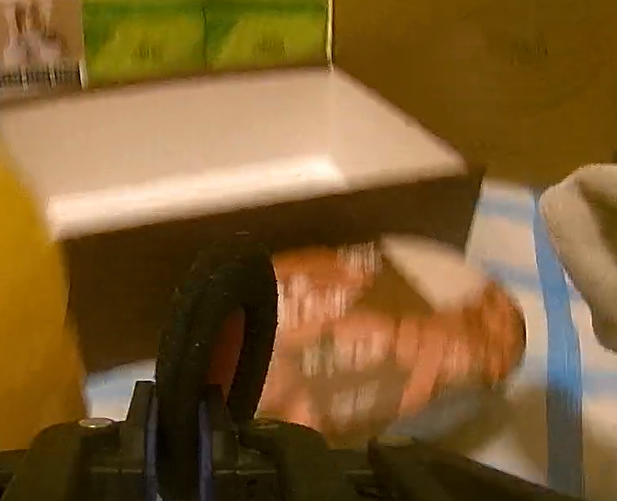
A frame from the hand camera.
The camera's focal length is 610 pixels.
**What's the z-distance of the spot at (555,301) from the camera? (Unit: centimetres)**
49.2

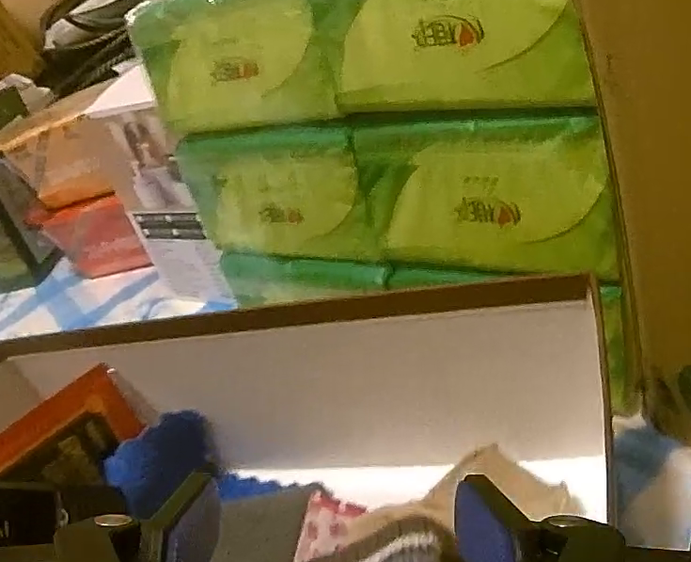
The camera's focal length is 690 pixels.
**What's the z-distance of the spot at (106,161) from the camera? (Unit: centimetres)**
52.0

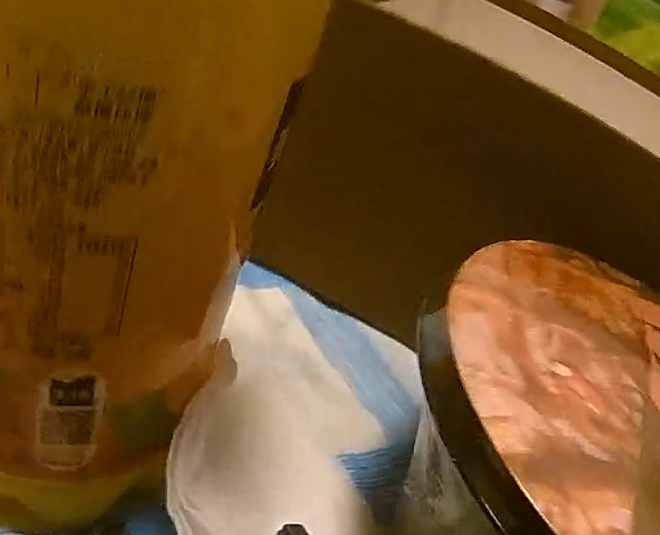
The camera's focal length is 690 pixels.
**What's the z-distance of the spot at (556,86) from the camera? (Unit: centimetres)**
43.2

